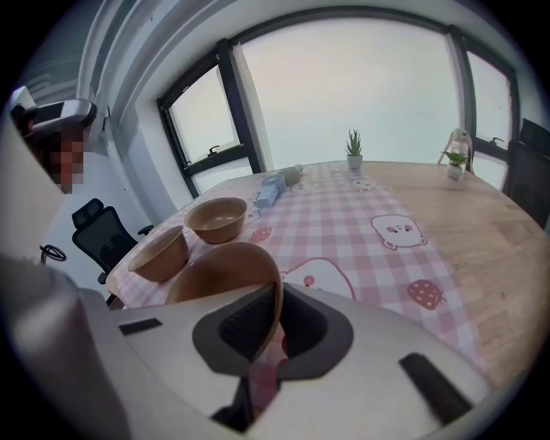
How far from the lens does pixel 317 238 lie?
0.607ft

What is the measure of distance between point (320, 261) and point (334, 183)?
268 mm

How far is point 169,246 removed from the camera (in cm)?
15.2

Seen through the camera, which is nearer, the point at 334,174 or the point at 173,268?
the point at 173,268

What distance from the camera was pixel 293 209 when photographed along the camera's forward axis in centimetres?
27.3

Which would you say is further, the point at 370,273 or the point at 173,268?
the point at 173,268

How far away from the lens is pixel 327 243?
0.172m

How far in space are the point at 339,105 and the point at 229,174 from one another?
3.367 feet

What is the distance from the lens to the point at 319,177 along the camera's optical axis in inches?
16.12

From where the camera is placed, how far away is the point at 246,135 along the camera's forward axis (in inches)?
32.08

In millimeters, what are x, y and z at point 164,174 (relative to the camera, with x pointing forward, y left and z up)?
(1021, 1143, 452)

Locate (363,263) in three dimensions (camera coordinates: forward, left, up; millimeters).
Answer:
(131, -100, -51)

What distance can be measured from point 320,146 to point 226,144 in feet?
2.582

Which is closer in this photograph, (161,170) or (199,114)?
(199,114)

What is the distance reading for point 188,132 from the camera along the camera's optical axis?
1002 millimetres

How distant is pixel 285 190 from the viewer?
0.376 meters

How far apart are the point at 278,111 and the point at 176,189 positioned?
4.054 ft

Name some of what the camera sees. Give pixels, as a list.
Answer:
- bowl [215, 270]
